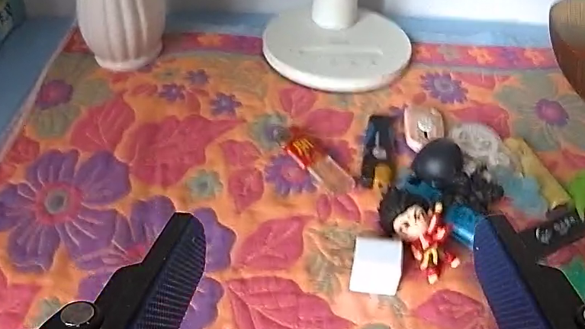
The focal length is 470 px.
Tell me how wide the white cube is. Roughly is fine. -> About 3cm
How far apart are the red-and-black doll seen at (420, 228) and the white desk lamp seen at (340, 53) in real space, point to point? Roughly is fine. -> About 23cm
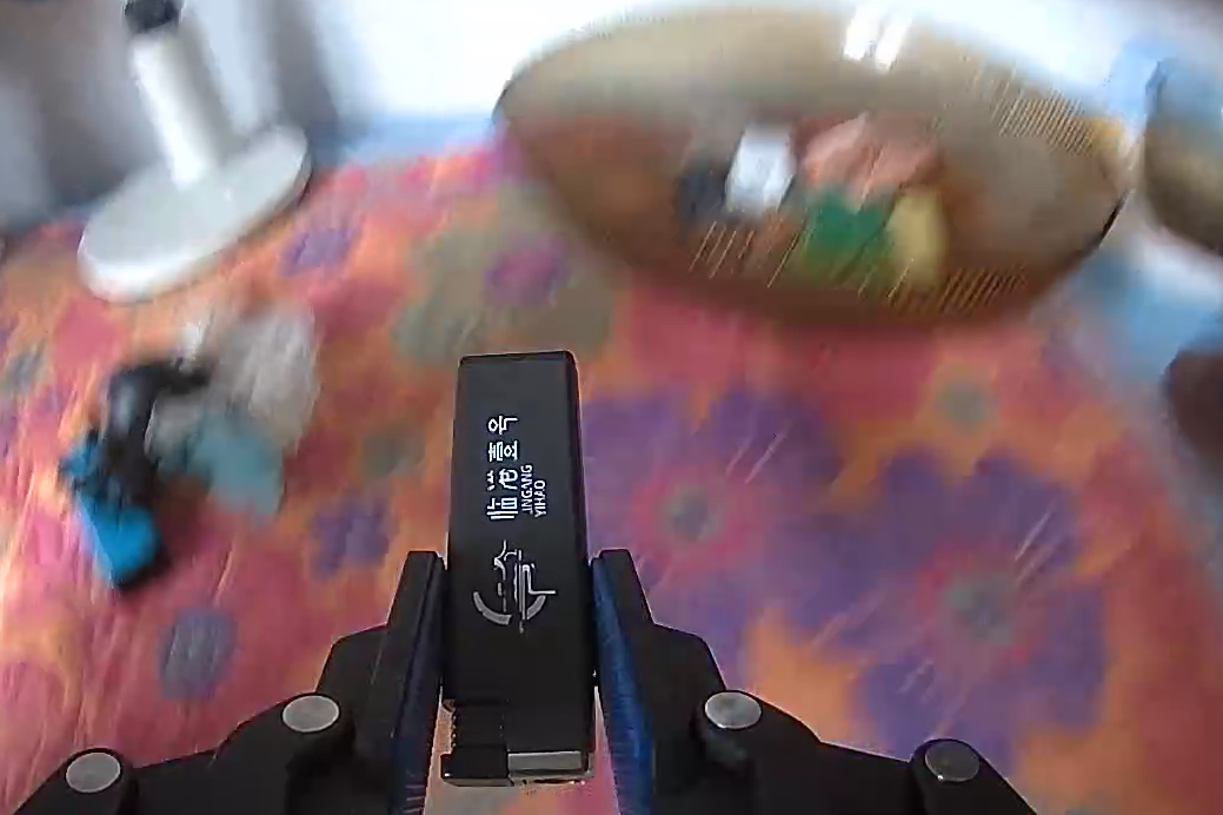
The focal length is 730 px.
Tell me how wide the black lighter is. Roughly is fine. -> About 2cm
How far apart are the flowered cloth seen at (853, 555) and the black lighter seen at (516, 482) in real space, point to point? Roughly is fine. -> About 13cm
